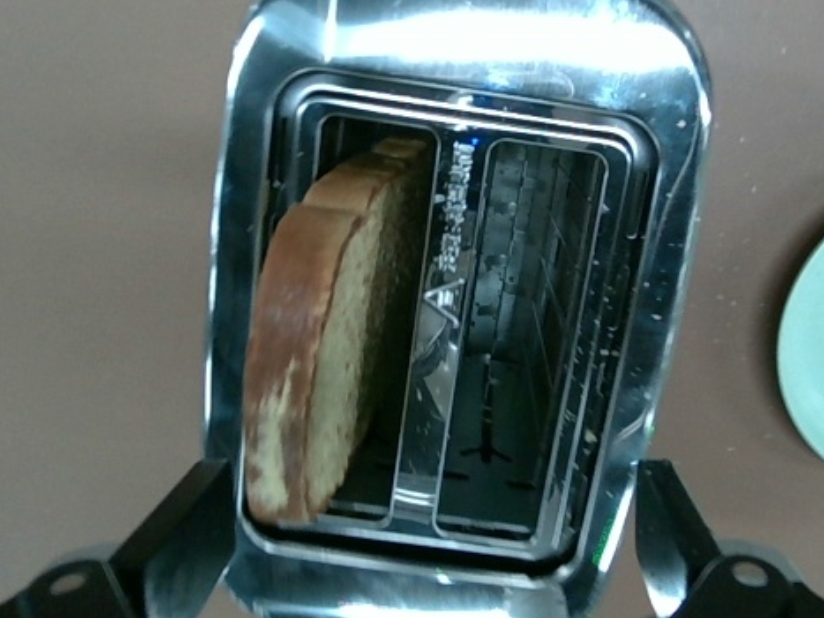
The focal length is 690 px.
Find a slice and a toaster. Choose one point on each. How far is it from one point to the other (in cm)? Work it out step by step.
Slice: at (336, 295), depth ≈ 18.2 cm
Toaster: at (551, 80), depth ≈ 20.1 cm
Difference in the image plane ≈ 8.5 cm
Depth difference = 20.1 − 18.2 = 1.9 cm
Straight-line distance = √(difference in the image plane² + depth difference²) = √(8.5² + 1.9²) = 8.7 cm
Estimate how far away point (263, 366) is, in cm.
17.2
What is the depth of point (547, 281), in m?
0.276
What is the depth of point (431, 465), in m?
0.234
